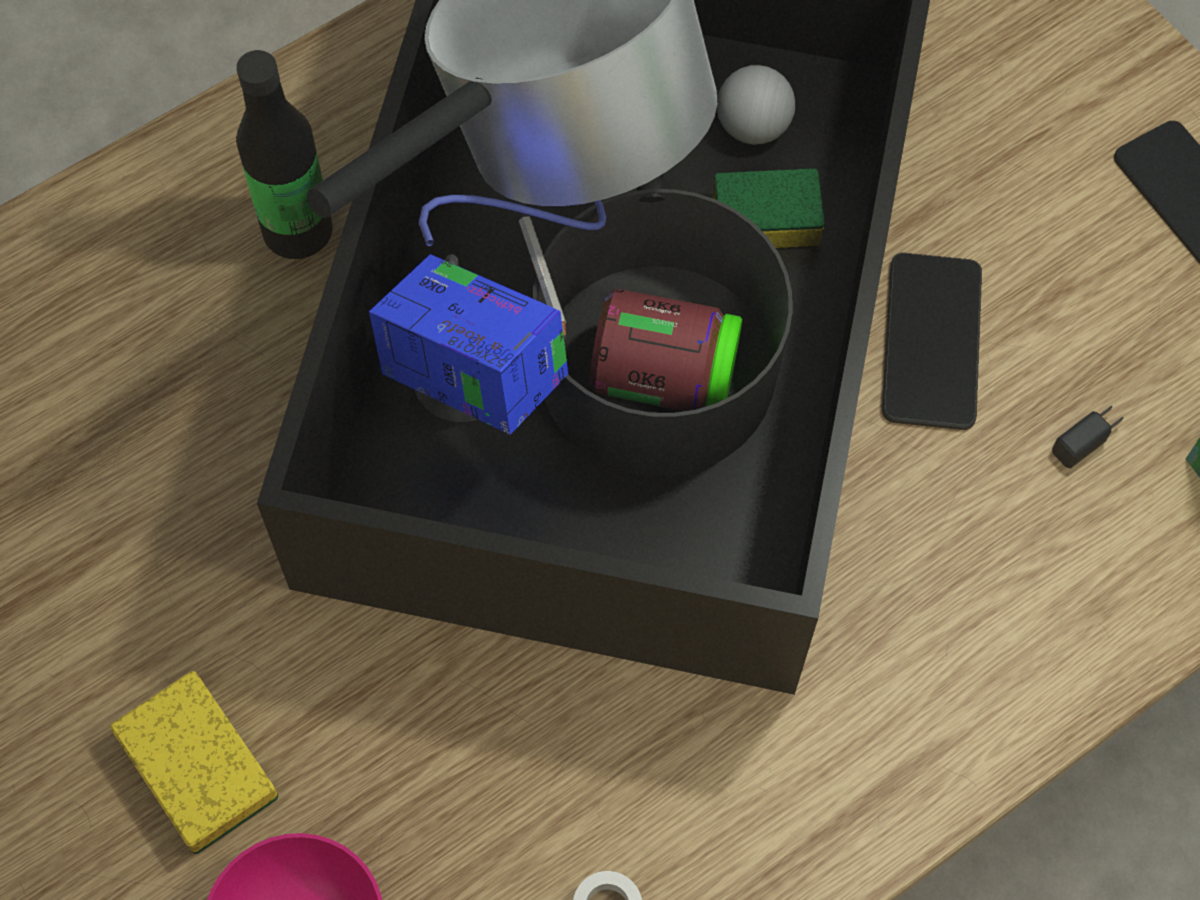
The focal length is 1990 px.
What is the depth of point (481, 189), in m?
1.701
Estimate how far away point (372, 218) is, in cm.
151.8
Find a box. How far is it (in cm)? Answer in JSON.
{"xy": [470, 343], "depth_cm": 142.6}
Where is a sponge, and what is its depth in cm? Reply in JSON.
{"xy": [776, 203], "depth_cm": 165.6}
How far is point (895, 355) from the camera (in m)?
1.630
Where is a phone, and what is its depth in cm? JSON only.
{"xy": [932, 341], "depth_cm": 163.6}
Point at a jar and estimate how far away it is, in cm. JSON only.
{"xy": [663, 351], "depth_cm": 154.0}
